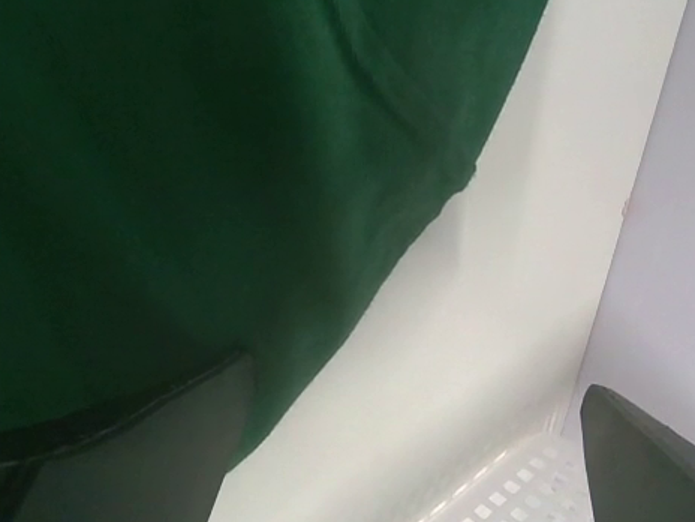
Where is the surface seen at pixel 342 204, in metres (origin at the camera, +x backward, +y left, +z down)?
(-0.139, 0.001, -0.013)

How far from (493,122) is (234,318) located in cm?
8.9

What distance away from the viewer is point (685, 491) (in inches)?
3.42

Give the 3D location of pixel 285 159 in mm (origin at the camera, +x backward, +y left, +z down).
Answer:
(-127, 13, -22)

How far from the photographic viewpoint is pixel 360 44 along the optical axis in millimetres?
125

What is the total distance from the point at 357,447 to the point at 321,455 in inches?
0.73

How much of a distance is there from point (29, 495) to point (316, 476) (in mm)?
151

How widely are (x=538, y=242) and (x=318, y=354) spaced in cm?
11.1

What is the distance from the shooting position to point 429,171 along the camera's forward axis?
6.04 inches

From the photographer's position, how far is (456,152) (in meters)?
0.156

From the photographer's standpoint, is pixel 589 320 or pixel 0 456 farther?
pixel 589 320

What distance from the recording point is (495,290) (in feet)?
0.739

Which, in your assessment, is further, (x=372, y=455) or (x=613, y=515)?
(x=372, y=455)

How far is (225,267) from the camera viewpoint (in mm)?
131

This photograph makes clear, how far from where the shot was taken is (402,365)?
0.692ft

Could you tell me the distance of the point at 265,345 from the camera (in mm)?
147

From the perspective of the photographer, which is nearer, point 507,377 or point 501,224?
point 501,224

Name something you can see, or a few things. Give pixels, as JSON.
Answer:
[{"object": "green cloth", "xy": [131, 164]}]
